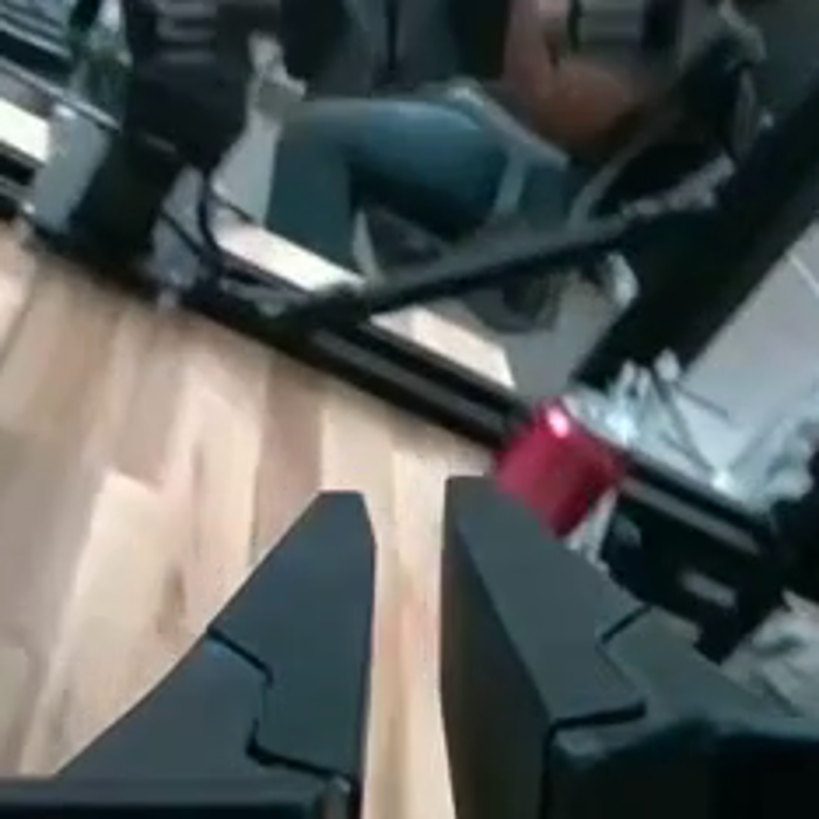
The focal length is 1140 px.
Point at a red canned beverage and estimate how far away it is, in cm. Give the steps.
Position in the image: (565, 463)
Opposite edges: (532, 422), (610, 492)
Apparent size = √((610 − 532)² + (492 − 422)²) = 105 px
Real size ≈ 6.1 cm
Distance from the camera = focal length × real size ÷ apparent size = 1140 × 6.1 ÷ 105 = 66.2 cm
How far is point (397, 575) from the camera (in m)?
0.093
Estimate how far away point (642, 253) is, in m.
0.785
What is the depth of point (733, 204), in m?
0.739
